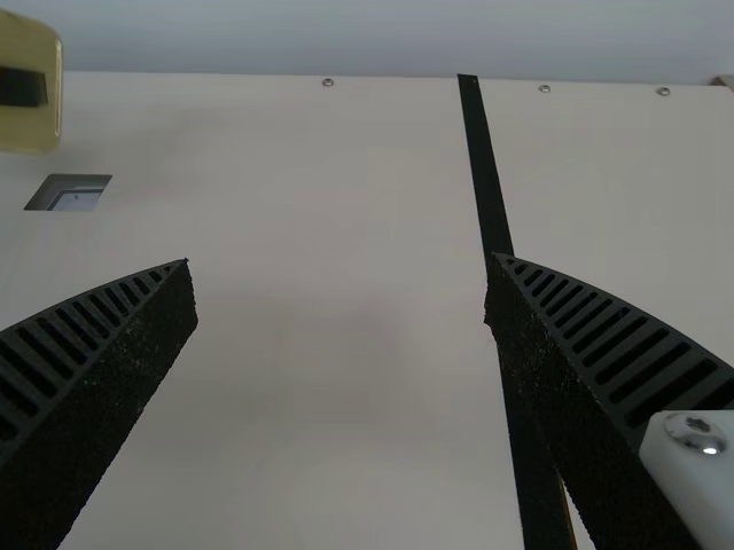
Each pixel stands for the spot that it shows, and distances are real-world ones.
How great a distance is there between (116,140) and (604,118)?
529 mm

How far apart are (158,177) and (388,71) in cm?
32.3

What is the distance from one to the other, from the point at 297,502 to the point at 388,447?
6.1 centimetres

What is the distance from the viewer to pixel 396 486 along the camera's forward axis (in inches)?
10.29

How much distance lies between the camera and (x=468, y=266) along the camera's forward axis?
14.41 inches

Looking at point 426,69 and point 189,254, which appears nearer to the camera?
point 189,254

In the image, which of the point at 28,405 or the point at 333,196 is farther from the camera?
the point at 333,196

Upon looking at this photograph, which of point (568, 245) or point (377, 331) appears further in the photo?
point (568, 245)

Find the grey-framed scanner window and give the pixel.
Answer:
(77,198)

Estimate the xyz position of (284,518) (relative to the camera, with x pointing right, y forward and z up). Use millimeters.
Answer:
(-46, 251, -137)

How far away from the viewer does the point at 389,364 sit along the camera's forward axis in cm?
31.0

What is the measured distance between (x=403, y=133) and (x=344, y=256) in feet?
0.592

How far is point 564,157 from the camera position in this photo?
0.454 metres

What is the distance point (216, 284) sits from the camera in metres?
0.351

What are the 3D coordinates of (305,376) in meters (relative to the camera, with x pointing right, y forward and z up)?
(-0.042, 0.305, -0.069)

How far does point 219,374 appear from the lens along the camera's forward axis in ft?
0.999

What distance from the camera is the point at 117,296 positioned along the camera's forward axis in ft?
0.334

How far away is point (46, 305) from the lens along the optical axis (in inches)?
13.33
